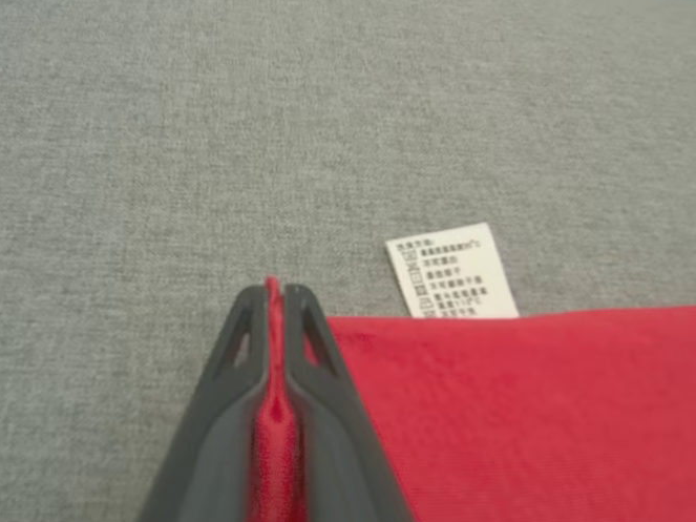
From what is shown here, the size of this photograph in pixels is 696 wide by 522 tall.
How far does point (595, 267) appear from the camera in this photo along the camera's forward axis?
14.4 cm

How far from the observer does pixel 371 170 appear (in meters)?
0.148

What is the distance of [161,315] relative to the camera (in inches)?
4.25

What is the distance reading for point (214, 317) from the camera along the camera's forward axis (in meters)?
0.111

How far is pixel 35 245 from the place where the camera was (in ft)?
0.362

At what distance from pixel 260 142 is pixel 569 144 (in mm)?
98

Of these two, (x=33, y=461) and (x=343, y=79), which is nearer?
(x=33, y=461)

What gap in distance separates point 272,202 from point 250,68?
0.059 meters

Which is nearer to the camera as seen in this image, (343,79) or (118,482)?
(118,482)

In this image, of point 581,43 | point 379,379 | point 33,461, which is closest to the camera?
point 33,461

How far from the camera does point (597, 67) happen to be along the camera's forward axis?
21.1cm

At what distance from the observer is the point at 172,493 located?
0.059m

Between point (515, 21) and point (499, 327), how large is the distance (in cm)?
15.5

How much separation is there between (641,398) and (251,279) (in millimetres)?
91

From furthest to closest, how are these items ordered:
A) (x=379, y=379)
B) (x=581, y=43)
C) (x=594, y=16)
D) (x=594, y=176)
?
(x=594, y=16), (x=581, y=43), (x=594, y=176), (x=379, y=379)

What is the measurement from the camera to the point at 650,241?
0.155m

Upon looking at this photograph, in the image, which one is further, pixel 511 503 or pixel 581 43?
pixel 581 43

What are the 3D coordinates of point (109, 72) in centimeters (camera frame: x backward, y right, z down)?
(-15.2, -7.4, -6.0)

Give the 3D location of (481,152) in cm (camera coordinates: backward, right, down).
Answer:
(-16.3, 3.9, -3.3)

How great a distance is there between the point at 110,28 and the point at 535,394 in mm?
170

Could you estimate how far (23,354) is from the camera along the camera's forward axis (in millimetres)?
95

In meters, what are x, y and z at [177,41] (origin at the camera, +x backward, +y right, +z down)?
(-0.168, -0.057, -0.075)

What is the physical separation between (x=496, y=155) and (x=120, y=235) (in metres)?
0.112
